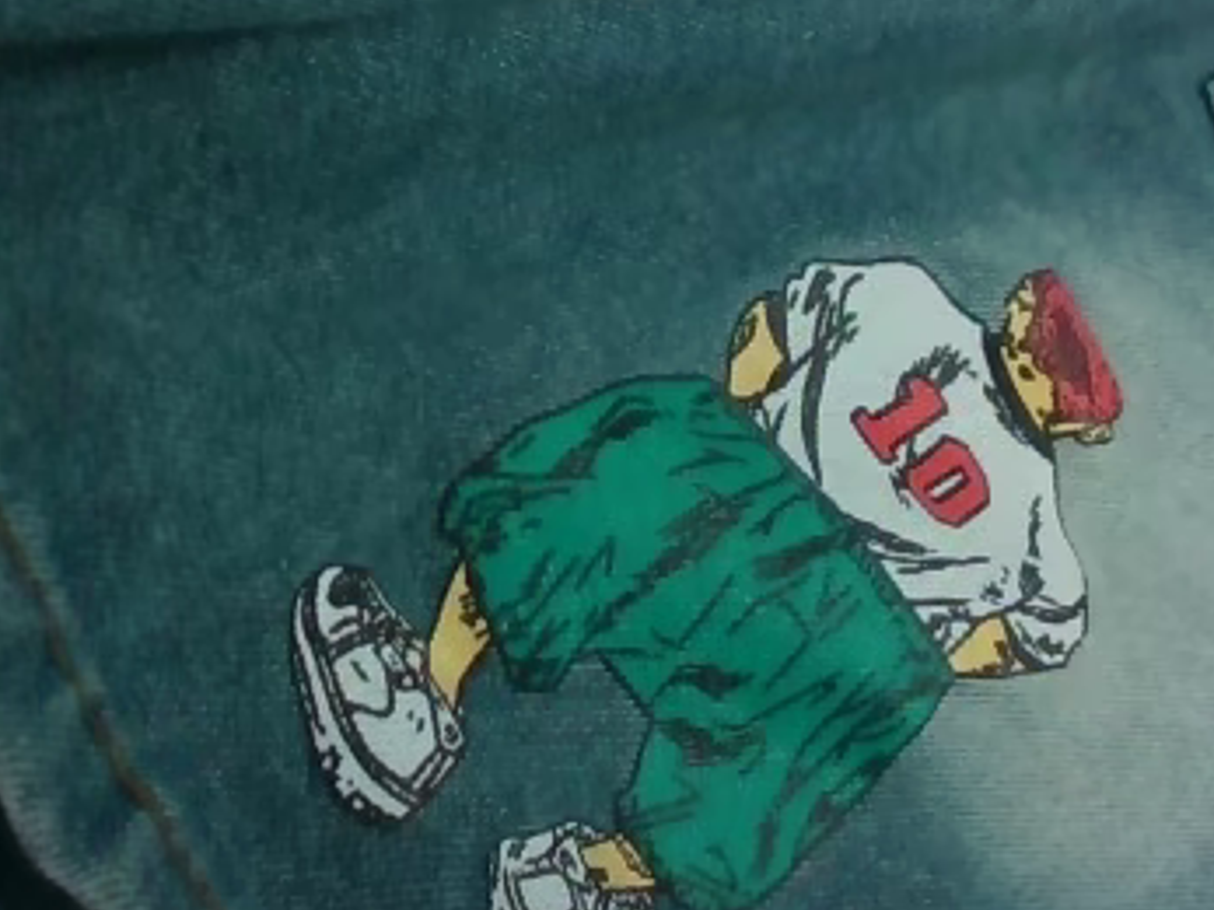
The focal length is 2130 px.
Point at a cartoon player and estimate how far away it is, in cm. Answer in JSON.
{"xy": [802, 544], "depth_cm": 25.1}
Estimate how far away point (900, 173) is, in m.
0.29
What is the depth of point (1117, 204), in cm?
32.8
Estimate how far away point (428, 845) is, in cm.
20.6
